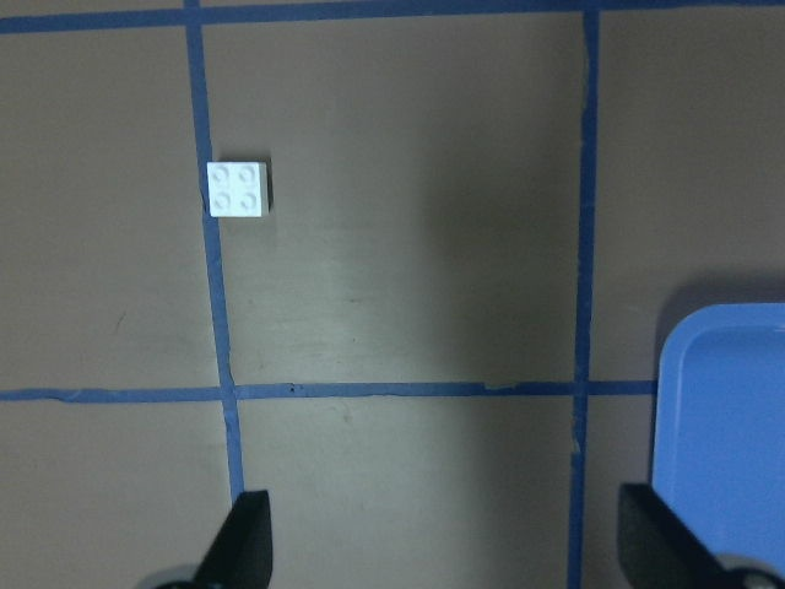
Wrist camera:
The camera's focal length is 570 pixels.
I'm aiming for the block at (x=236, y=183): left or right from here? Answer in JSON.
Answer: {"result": "left"}
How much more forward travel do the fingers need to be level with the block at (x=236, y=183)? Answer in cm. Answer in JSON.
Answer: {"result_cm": 21.6}
